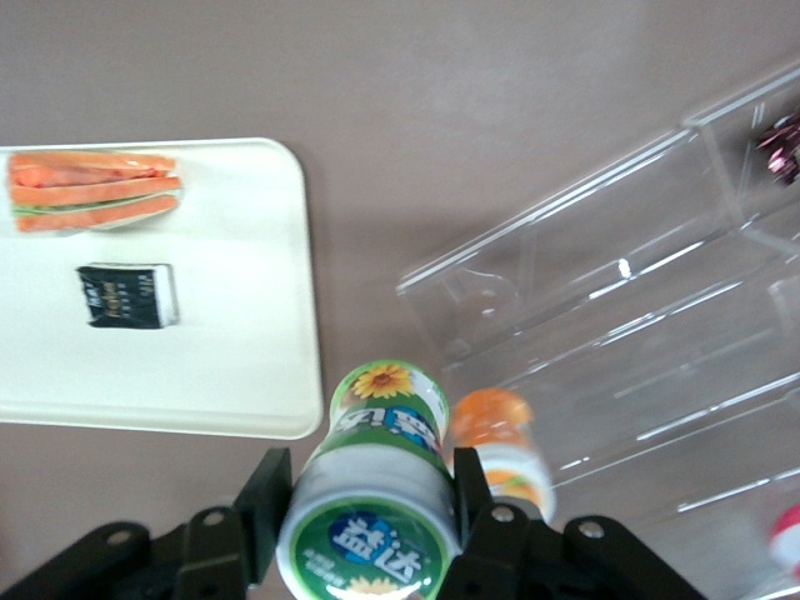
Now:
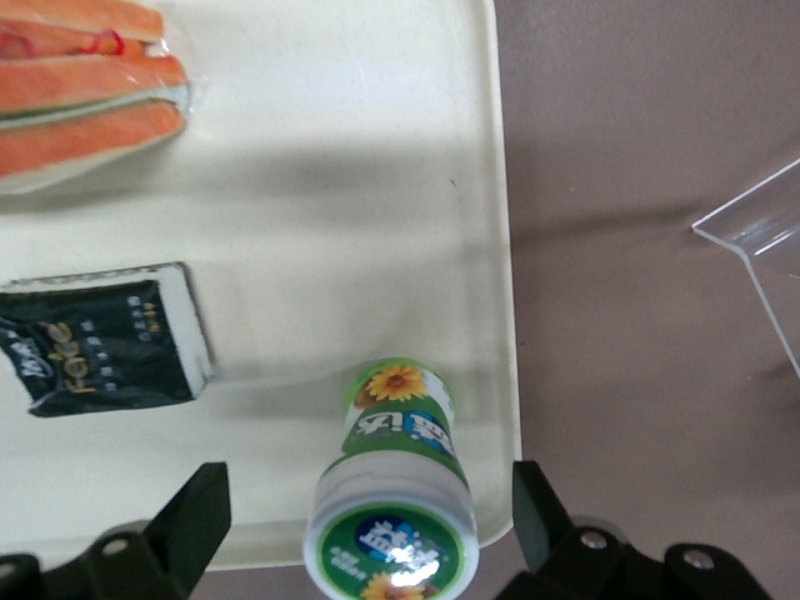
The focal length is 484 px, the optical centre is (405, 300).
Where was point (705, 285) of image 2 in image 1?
[412, 307]
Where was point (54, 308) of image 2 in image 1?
[108, 275]
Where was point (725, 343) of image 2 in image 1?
[426, 339]
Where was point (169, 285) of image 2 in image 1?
[160, 273]
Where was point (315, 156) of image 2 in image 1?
[232, 224]
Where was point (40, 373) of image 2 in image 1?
[98, 304]
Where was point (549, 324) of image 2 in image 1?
[338, 317]
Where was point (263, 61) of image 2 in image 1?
[213, 182]
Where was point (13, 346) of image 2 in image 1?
[88, 291]
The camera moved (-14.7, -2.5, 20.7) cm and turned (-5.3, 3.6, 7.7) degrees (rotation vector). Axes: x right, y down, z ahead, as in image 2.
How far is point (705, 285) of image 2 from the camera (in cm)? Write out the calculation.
In image 1: (412, 307)
Lens distortion: small
With the camera's turn undone = (412, 307) rotated by (5.3, -3.6, -7.7) degrees = (379, 263)
Disparity in x = 379 - 705 = -326 px
Pixels from centre = 379 - 405 = -26 px
Depth = (focal length × move right - pixels from centre × move ahead) / disparity = (484 × (-14.7) - (-26) × 20.7) / (-326) = (-7114.8 - (-538.2)) / (-326) = -6576.6 / (-326) = 20.2 cm
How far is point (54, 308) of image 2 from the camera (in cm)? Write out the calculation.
In image 1: (108, 275)
Lens distortion: small
With the camera's turn undone = (108, 275) rotated by (5.3, -3.6, -7.7) degrees = (59, 272)
Disparity in y = 272 - 308 = -36 px
Pixels from centre = 272 - 300 = -28 px
Depth = (focal length × move down - pixels from centre × move ahead) / disparity = (484 × (-2.5) - (-28) × 20.7) / (-36) = (-1210 - (-579.6)) / (-36) = -630.4 / (-36) = 17.5 cm
